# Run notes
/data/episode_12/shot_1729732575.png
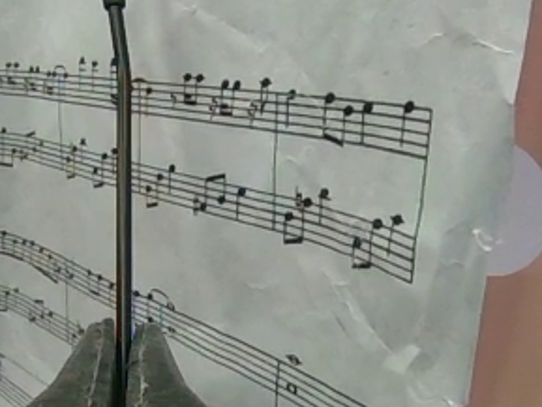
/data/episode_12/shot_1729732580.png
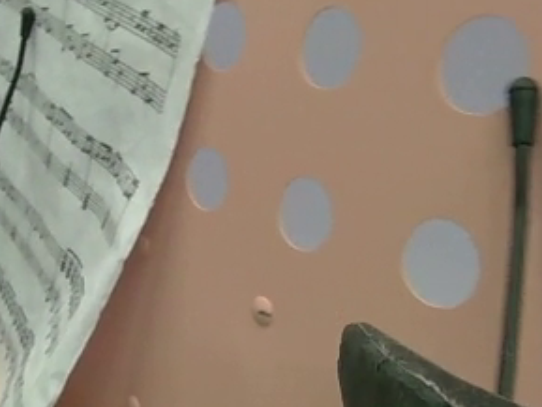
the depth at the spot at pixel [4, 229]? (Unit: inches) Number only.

13.9

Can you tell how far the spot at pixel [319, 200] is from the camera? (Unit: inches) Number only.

7.7

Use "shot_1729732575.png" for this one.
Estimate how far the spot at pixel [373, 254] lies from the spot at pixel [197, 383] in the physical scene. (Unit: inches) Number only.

2.6

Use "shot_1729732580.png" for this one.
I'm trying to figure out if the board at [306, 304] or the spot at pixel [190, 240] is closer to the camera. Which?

board at [306, 304]

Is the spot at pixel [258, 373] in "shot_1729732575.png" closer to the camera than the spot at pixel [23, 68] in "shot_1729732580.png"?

yep

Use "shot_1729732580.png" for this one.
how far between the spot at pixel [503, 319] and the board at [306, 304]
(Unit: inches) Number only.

2.3

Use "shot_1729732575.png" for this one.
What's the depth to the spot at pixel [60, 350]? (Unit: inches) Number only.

8.9

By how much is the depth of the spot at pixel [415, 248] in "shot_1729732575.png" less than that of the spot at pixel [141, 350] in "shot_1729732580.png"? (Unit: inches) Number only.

5.5

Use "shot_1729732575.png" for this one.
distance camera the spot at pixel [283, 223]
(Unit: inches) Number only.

5.9

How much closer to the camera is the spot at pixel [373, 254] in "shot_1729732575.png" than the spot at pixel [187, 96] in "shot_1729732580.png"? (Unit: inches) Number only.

3.9

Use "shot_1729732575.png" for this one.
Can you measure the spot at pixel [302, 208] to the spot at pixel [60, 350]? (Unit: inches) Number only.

4.6

